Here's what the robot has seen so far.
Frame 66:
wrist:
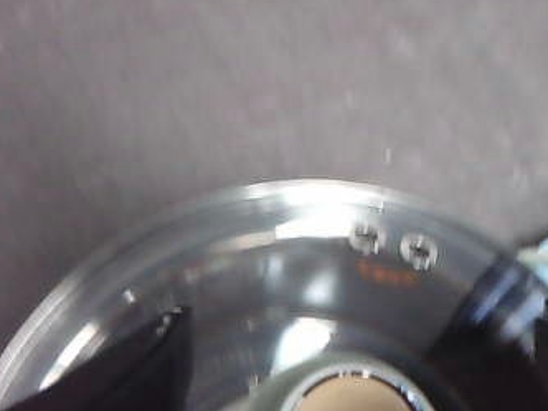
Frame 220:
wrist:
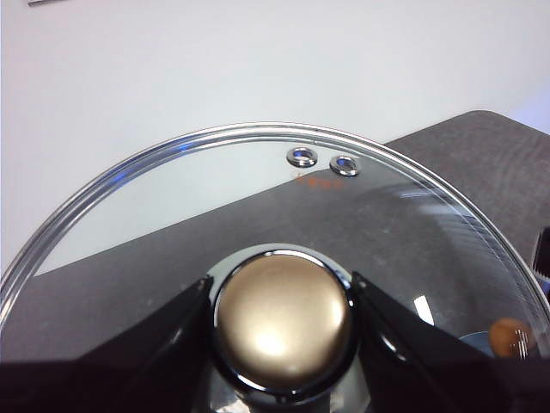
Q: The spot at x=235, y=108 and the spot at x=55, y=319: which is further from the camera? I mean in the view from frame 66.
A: spot at x=235, y=108
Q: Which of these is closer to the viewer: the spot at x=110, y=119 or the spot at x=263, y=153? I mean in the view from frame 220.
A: spot at x=110, y=119
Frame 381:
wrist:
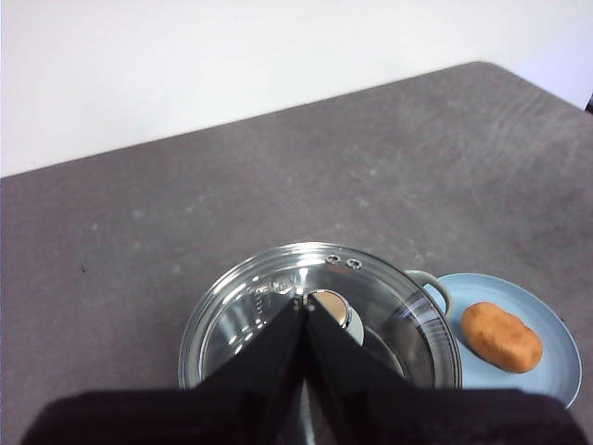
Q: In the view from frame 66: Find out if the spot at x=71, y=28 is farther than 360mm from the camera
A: Yes.
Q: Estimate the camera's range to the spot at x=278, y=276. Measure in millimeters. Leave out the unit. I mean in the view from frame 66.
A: 327
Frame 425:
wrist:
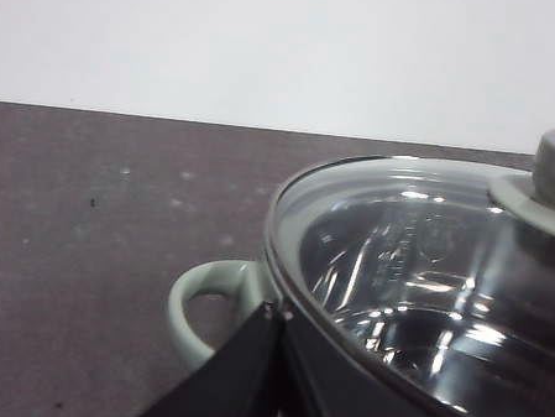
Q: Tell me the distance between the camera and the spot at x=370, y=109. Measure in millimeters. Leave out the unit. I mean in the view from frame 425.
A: 839
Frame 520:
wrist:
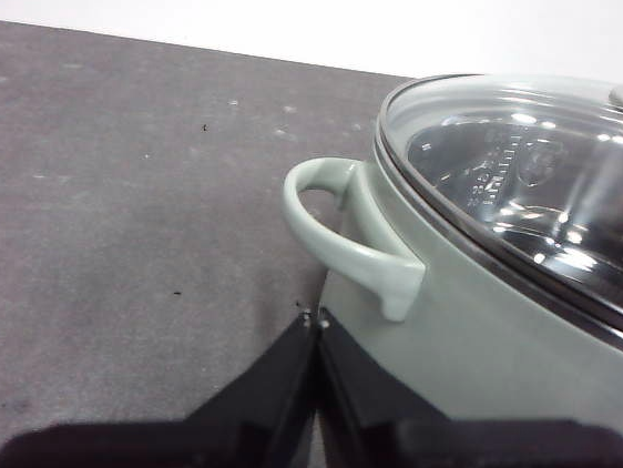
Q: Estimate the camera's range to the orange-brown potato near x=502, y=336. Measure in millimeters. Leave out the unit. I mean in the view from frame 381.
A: 469
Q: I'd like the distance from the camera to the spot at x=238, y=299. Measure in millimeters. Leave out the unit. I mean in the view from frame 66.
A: 326
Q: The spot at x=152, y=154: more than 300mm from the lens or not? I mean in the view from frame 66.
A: Yes.
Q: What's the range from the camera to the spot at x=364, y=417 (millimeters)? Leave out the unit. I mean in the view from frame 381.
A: 56
